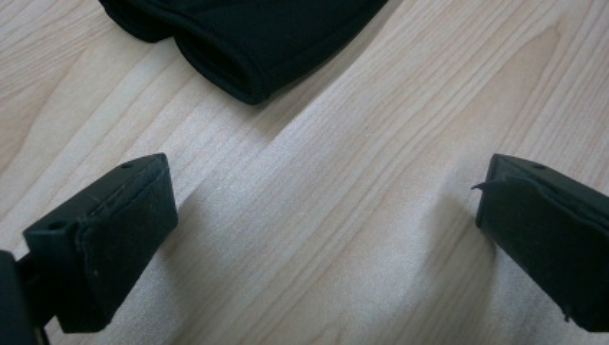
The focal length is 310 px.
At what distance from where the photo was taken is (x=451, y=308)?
0.088 m

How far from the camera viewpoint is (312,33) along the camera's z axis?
0.358 ft

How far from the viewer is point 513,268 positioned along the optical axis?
92 mm

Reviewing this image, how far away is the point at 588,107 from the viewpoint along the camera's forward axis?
11.4cm

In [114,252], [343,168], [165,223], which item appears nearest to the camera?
[114,252]

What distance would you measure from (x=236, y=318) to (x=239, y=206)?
32 mm

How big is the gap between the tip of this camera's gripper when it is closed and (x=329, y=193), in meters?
0.013

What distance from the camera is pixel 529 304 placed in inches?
3.50

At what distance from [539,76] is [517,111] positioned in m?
0.021

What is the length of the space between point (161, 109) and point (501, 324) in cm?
12.7

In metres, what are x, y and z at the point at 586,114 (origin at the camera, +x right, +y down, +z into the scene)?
(0.104, -0.021, 0.113)

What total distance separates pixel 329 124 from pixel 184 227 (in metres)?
0.058

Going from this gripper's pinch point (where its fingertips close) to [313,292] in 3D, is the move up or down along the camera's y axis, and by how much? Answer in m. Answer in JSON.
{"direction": "down", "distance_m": 0.028}

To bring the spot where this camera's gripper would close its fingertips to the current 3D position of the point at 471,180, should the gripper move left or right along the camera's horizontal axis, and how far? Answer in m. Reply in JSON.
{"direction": "right", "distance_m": 0.045}

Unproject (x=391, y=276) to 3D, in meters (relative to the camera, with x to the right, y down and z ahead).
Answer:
(0.026, 0.031, 0.091)

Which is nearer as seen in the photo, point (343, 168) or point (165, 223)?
point (165, 223)

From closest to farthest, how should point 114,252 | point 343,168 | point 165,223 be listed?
point 114,252 → point 165,223 → point 343,168

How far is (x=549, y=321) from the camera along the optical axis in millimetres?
87

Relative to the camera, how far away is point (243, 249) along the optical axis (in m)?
0.092

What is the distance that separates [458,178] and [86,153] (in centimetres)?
12.4

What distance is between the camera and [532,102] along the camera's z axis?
11.5 cm

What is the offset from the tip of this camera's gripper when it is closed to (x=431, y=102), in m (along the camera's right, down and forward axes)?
(0.036, -0.032, 0.001)

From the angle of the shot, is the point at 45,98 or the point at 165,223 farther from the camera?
the point at 45,98

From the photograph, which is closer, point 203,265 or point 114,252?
point 114,252

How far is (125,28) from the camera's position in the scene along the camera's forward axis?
0.122 metres

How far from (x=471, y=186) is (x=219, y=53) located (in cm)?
9.6

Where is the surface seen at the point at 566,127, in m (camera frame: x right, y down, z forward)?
(0.095, -0.016, 0.111)
